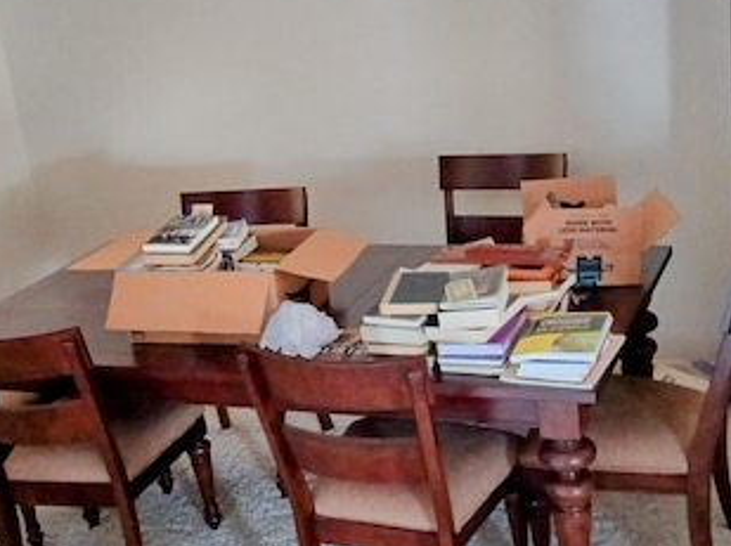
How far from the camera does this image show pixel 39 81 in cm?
443

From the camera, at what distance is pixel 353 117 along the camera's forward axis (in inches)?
155

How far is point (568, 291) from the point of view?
2.56 metres

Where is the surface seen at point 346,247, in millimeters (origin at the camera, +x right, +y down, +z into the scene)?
(-45, -62, 2783)

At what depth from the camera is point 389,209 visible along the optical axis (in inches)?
157

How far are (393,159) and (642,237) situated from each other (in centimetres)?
144

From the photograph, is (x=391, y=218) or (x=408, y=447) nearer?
(x=408, y=447)

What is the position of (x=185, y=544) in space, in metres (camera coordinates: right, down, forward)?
(-0.46, 0.70, 3.01)

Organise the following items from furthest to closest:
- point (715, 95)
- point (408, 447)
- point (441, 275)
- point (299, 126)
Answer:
point (299, 126) → point (715, 95) → point (441, 275) → point (408, 447)

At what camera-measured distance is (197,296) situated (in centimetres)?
257

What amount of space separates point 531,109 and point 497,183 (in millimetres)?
510

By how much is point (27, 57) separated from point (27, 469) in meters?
2.17

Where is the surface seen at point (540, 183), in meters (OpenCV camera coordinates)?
(0.45, -0.23, 2.96)

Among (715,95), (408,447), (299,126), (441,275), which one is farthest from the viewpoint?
(299,126)

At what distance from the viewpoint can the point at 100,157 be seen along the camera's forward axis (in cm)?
442

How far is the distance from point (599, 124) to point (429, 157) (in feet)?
1.94

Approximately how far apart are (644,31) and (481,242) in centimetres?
100

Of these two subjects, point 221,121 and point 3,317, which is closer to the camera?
point 3,317

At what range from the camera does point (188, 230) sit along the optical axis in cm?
283

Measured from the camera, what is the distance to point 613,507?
292cm

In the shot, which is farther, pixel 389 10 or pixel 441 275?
pixel 389 10

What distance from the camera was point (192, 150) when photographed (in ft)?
13.9

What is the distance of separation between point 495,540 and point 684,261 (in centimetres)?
124
